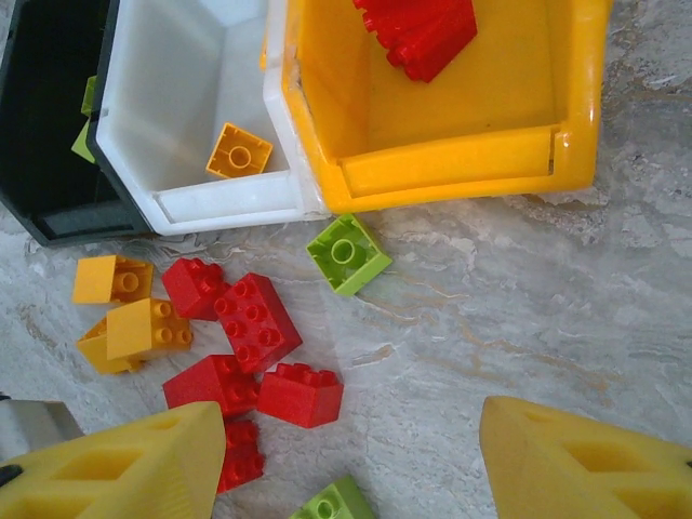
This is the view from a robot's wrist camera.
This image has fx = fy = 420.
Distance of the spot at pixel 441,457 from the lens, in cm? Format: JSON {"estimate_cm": 19.8}
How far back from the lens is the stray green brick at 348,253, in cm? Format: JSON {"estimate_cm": 22.7}
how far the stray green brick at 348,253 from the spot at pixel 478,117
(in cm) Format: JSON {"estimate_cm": 9.9}
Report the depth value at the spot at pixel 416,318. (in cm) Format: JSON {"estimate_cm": 21.7}
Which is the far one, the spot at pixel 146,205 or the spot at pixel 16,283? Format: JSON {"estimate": "spot at pixel 16,283"}
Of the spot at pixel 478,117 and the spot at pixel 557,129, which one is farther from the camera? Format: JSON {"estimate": "spot at pixel 478,117"}
